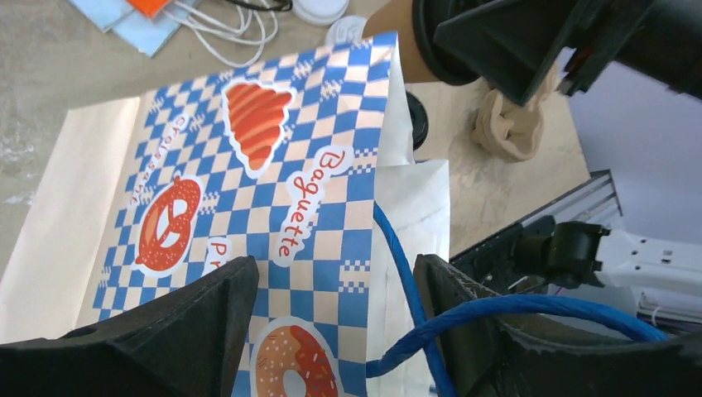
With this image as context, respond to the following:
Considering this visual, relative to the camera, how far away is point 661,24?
0.573 feet

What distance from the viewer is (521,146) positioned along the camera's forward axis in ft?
1.808

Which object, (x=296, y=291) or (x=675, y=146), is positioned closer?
(x=296, y=291)

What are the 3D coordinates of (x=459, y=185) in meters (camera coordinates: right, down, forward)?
(0.164, -0.026, 0.565)

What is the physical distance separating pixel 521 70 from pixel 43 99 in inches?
17.24

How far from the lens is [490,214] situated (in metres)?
0.587

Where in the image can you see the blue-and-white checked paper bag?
(248, 166)

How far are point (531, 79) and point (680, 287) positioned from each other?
353 millimetres

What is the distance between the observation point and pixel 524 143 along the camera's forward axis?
1.807 feet

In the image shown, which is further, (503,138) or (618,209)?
(618,209)

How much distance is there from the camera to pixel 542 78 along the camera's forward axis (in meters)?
0.205

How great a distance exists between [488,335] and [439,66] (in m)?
0.226

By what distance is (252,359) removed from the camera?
0.452 ft

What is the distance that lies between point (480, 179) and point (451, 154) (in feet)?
0.227

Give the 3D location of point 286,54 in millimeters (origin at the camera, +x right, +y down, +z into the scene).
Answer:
(-91, -191, 459)

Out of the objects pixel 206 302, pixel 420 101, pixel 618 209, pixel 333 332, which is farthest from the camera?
pixel 618 209

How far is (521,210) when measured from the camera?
0.617m

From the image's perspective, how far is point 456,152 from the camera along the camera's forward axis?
1.859 ft
